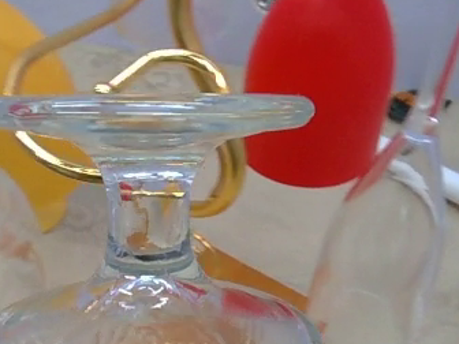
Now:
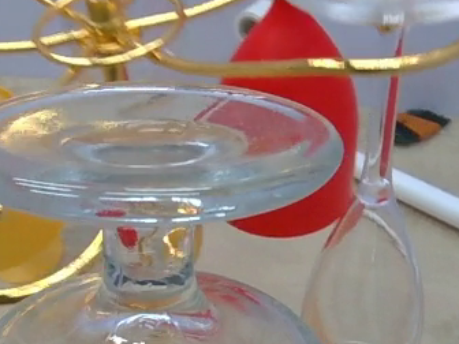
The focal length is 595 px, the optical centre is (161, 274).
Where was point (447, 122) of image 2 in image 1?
[448, 103]
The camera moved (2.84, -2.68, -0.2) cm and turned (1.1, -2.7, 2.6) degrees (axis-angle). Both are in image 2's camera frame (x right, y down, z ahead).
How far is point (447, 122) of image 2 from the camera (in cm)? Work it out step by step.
Match in image 1: (448, 103)
Lens distortion: small
Without the rotation = (448, 103) rotated by (-1.1, 2.7, -2.6) degrees = (474, 98)
Parallax in x = 474 - 447 = 27 px
Pixels from centre = 474 - 161 = 313 px
Depth = (focal length * move right - pixels from centre * move ahead) / parallax = (595 * 2.84 - 313 * (-0.2)) / 27 = (1689.8 - (-62.6)) / 27 = 1752.4 / 27 = 64.9 cm
